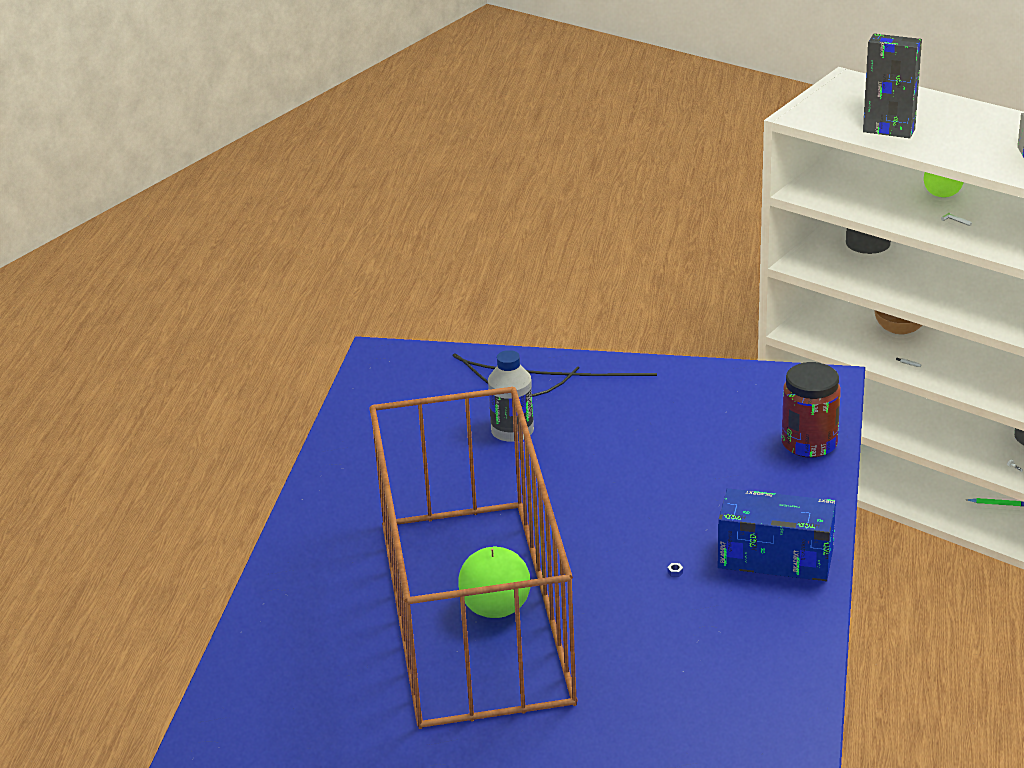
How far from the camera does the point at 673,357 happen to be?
8.724 ft

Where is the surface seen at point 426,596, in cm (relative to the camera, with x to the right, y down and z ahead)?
(-8.9, 22.0, 196.6)

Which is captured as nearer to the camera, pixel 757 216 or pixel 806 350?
pixel 806 350

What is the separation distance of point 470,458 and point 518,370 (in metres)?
0.19

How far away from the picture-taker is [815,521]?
2214 mm

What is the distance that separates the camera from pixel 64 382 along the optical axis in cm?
443.3

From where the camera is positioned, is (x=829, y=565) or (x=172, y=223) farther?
(x=172, y=223)

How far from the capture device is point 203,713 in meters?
2.10

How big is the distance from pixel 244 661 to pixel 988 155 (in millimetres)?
1849

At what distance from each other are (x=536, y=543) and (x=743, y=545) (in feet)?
0.80

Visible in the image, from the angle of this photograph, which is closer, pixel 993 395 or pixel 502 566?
pixel 502 566

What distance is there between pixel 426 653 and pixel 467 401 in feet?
1.03

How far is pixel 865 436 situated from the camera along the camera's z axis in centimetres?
379.2

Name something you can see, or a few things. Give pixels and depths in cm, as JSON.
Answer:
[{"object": "bottle", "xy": [503, 402], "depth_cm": 247.5}]

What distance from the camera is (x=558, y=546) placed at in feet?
6.64

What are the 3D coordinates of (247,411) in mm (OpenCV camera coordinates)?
(-599, 62, 4293)

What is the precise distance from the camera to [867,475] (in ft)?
12.95

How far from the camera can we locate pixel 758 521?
7.280 ft
